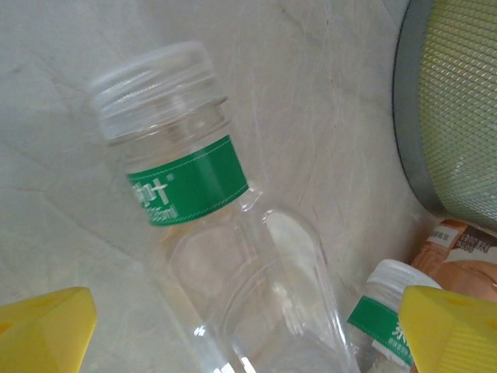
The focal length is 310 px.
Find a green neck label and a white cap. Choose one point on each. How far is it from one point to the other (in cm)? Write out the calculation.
Green neck label: pixel (178, 192), depth ~ 8.9 cm
White cap: pixel (396, 275), depth ~ 17.7 cm
Offset in the image plane ~ 11.9 cm
Depth offset = 17.7 - 8.9 = 8.8 cm
Total distance = sqrt(offset in the image plane**2 + depth offset**2) = sqrt(11.9**2 + 8.8**2) = 14.8 cm
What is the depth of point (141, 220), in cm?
12.7
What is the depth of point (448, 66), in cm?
16.7
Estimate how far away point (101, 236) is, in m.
0.120
